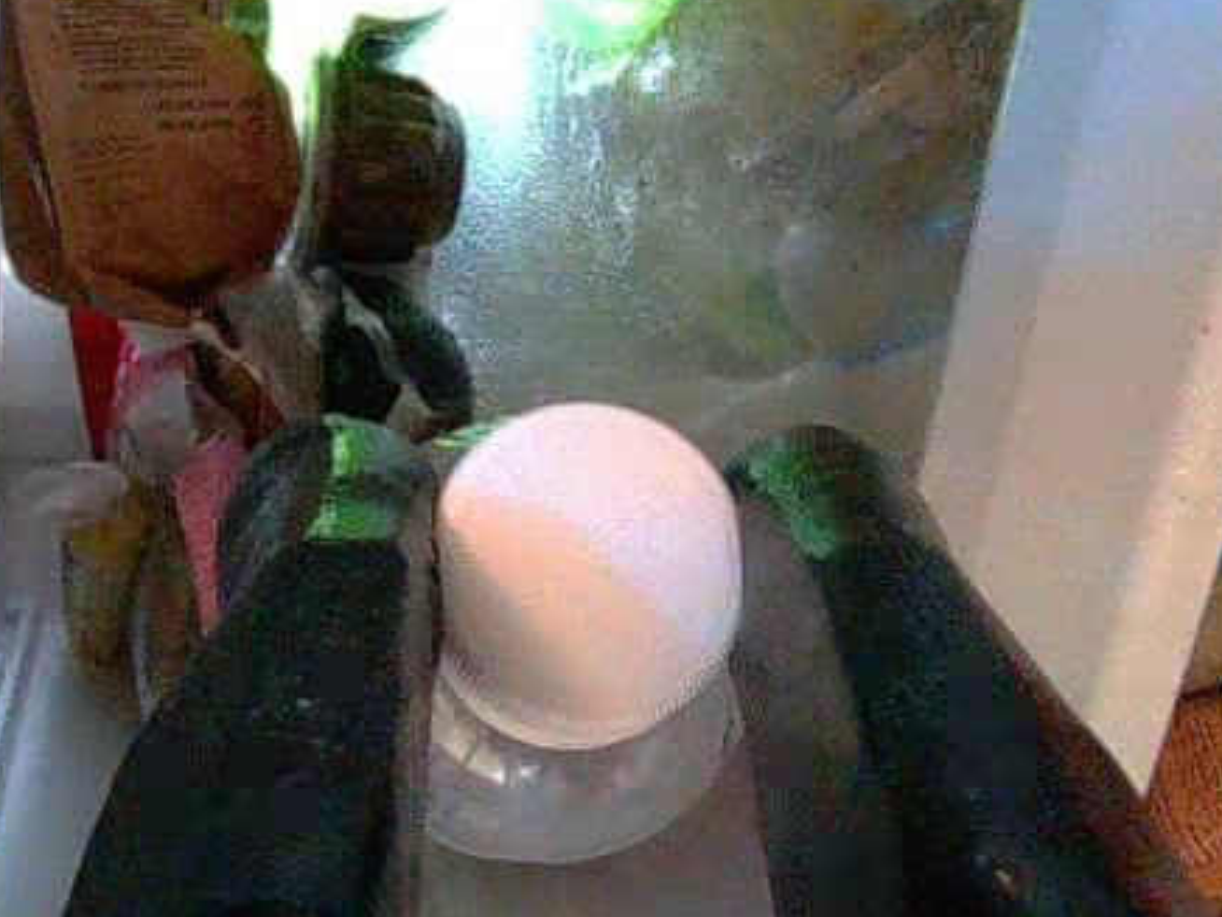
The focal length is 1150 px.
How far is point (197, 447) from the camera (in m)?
0.354
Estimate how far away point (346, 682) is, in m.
0.065
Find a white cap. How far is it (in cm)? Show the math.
Pixel: (589, 548)
Opposite edges: (583, 404), (597, 743)
Apparent span = √((597 − 583)² + (743 − 404)²) = 339 px
Real span ≈ 2.8 cm
Distance from the camera = focal length × real span ÷ apparent span = 1150 × 2.8 ÷ 339 = 9.5 cm
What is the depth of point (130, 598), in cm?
39.6
